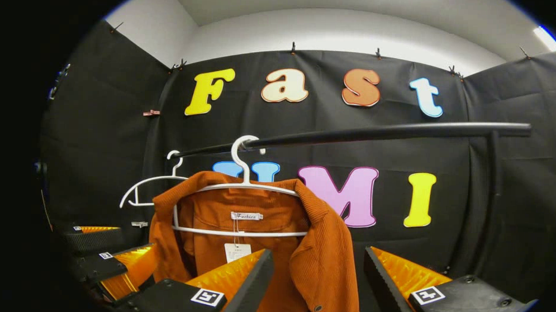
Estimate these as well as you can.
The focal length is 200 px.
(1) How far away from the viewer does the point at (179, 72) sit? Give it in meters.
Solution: ~1.035 meters
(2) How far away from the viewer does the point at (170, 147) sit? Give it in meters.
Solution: ~0.935 meters
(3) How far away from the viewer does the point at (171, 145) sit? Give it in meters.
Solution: ~0.936 meters
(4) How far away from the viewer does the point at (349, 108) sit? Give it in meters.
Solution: ~0.845 meters
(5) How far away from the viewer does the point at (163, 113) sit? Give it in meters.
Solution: ~0.983 meters
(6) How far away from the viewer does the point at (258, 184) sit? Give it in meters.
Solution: ~0.339 meters
